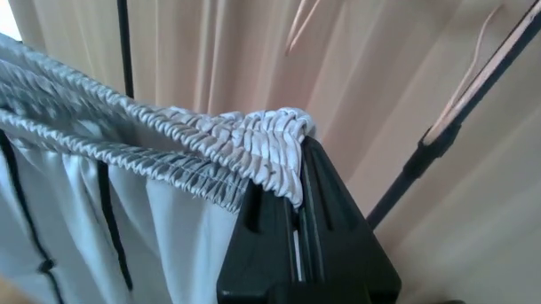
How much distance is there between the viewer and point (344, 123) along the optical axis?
683mm

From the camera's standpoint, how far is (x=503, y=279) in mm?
705

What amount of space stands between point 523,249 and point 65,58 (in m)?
1.544

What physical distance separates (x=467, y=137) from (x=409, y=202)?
0.212m

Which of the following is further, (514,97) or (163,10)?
(163,10)

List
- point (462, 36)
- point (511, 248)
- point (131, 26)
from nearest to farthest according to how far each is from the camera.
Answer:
point (462, 36) → point (511, 248) → point (131, 26)

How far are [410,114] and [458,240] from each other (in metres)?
0.355

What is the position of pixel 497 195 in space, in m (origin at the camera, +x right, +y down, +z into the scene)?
(0.472, 0.090, 0.599)

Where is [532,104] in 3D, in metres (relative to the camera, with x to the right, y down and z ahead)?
(0.441, -0.081, 0.488)

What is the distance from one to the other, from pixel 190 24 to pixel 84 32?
47.1cm

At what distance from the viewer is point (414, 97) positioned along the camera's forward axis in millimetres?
572

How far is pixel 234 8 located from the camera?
0.631m

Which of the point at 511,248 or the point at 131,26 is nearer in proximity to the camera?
the point at 511,248

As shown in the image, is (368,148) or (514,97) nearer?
(514,97)

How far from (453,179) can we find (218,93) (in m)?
0.596

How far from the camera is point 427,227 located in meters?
0.721

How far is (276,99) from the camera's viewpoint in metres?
0.710

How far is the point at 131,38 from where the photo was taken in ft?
2.936

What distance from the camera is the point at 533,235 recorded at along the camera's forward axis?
2.000 ft

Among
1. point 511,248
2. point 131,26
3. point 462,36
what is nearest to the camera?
point 462,36

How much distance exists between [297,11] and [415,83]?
0.891ft

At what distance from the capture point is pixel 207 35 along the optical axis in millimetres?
737

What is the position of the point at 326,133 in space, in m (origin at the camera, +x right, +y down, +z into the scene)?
(0.138, -0.046, 0.723)
